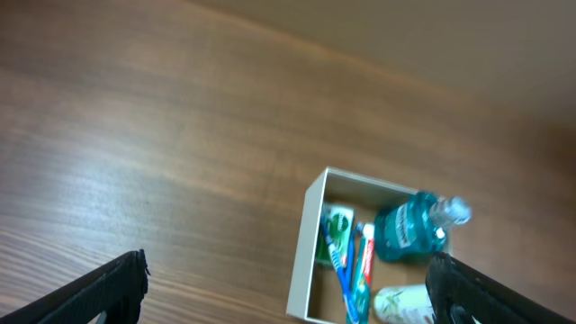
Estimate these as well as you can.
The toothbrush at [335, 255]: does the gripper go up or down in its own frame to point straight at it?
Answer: Down
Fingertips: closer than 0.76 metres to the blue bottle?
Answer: Yep
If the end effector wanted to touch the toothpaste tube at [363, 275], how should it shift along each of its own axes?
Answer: 0.110 metres right, 0.269 metres down and 0.244 metres forward
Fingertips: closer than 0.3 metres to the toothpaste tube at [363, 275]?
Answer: Nope
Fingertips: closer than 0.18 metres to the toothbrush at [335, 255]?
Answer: Nope
